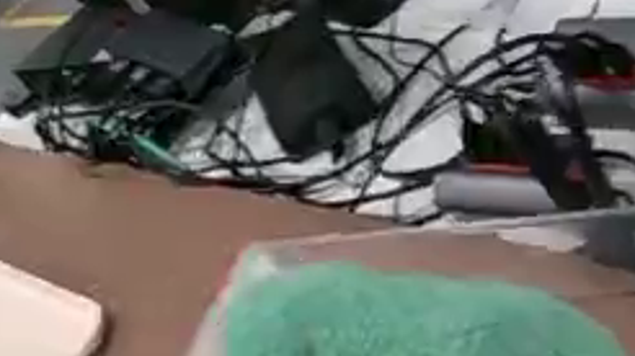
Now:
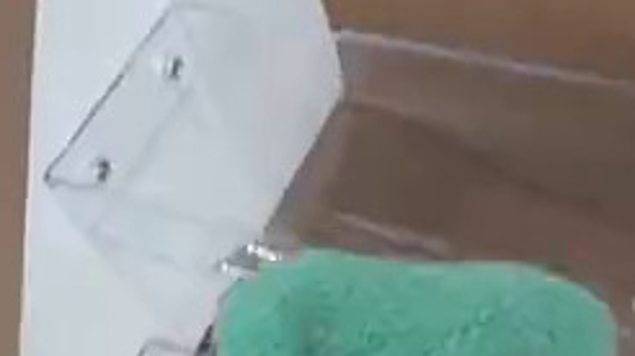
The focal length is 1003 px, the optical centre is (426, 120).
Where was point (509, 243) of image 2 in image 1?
out of view
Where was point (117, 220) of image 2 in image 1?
out of view
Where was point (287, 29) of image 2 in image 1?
out of view
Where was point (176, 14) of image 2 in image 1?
out of view
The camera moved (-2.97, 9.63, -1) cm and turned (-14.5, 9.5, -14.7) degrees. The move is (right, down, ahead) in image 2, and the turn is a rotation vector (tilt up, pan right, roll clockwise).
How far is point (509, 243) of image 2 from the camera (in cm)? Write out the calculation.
Same point in image 1: out of view, so can't triangulate
Estimated depth ≈ 40.1 cm
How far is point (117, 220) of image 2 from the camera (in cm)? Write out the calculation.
Same point in image 1: out of view, so can't triangulate
Estimated depth ≈ 32.2 cm
